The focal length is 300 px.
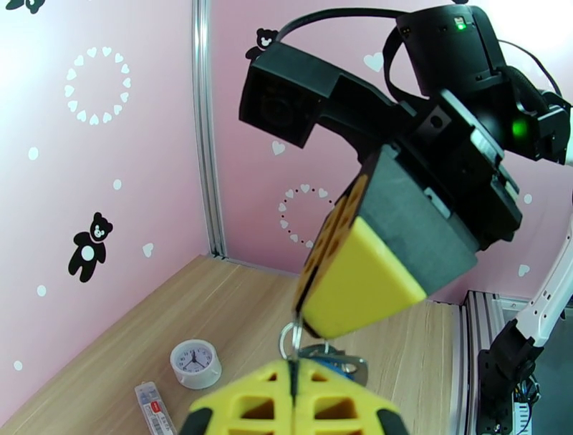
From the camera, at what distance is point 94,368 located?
437mm

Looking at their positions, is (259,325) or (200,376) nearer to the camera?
(200,376)

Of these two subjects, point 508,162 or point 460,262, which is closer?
point 460,262

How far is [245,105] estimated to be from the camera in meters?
0.141

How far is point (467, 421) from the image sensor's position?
33.1cm

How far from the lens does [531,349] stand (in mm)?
287

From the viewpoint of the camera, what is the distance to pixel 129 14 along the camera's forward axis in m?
0.463

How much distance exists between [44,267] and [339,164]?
26.81 inches

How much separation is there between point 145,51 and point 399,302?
735mm

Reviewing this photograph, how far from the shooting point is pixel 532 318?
0.302 m

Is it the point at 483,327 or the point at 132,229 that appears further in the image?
the point at 132,229

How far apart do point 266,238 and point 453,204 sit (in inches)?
29.44

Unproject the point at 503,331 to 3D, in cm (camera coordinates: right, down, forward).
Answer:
(31.9, 16.3, 34.4)

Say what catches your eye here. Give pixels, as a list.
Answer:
- blue key [334, 363]

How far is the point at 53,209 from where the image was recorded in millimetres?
420

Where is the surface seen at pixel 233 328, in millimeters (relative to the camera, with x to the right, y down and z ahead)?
(-124, 213, 578)

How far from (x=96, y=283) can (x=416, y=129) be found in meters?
0.655

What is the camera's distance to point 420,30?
12.7cm
